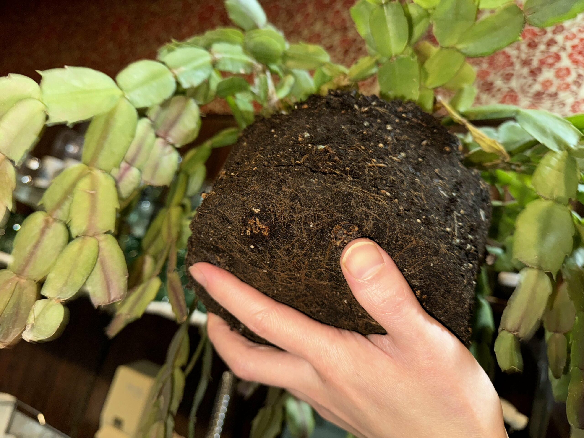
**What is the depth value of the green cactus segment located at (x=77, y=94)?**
About 191 millimetres

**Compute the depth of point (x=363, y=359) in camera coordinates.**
About 221 millimetres

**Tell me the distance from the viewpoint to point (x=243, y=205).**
About 200 millimetres

